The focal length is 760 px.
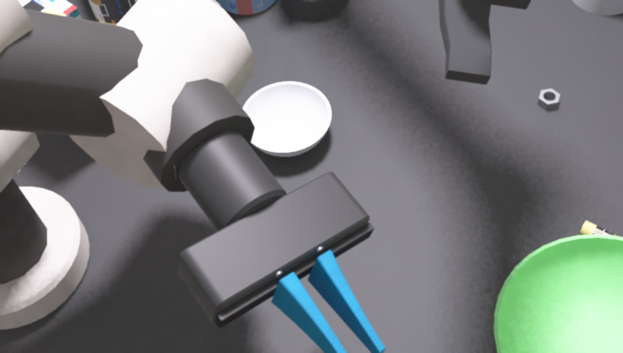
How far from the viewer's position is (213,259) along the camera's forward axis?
478 millimetres

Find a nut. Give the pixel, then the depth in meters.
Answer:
(548, 95), 0.782 meters

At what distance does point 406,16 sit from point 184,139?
17.48 inches

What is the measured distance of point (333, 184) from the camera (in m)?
0.528

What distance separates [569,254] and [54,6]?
0.491 meters

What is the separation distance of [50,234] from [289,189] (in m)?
0.227

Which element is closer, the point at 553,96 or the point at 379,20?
the point at 553,96

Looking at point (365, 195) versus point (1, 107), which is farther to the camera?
point (365, 195)

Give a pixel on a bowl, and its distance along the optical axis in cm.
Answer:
(288, 118), 79.1 cm

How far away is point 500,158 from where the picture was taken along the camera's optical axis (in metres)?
0.746

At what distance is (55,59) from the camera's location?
1.539ft

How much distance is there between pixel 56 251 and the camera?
681 mm

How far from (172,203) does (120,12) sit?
199mm

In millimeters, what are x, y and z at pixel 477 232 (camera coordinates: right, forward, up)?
(154, 700, -51)

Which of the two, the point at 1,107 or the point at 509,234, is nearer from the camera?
the point at 1,107

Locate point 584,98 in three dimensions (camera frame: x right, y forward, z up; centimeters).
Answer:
(28.2, 78.1, 8.0)

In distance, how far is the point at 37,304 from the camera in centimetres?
66.1

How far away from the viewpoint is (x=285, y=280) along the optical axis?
0.479 meters

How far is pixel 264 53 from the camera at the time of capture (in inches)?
33.59
